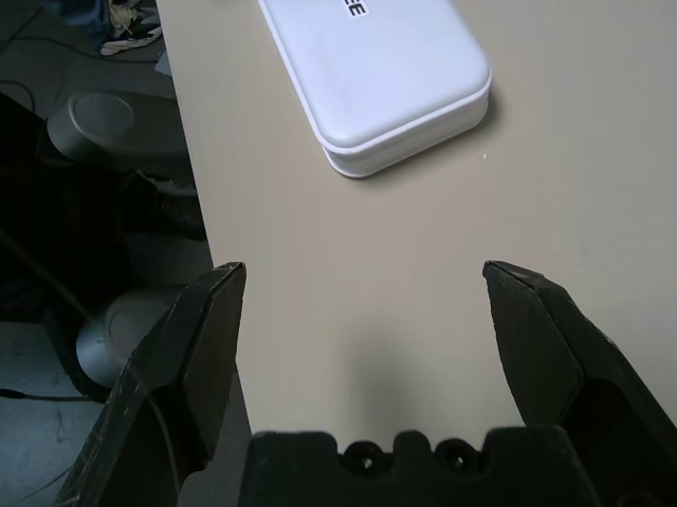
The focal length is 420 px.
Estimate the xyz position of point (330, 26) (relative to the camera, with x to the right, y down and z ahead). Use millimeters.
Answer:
(0, -117, 214)

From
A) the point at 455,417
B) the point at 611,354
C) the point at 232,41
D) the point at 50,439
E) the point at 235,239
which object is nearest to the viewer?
the point at 611,354

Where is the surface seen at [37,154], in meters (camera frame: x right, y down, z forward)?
(-0.281, -0.094, 0.396)

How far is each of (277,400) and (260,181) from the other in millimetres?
113

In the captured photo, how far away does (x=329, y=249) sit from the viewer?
20.6 centimetres

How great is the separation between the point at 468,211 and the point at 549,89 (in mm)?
75

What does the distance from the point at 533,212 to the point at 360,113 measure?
0.091 metres

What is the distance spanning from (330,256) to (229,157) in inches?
3.36

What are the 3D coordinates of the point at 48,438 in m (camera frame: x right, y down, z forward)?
(-0.711, 0.468, 1.041)

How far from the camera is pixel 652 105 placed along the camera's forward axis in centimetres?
18.8

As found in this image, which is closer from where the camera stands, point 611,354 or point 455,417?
point 611,354

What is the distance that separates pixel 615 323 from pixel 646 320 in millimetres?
12

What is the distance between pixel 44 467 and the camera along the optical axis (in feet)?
3.342

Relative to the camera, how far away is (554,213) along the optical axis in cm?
18.4

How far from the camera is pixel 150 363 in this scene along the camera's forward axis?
8.0 centimetres

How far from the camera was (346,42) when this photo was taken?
209mm

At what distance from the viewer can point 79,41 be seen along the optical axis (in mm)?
1378

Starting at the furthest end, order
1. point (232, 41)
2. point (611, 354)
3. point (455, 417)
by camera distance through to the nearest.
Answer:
point (232, 41) > point (455, 417) > point (611, 354)

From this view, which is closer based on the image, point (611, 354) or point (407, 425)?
point (611, 354)

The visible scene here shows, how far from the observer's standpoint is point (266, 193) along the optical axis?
0.732ft

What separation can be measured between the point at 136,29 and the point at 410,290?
143.7cm

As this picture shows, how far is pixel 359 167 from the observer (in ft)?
0.678

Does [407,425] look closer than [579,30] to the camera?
Yes
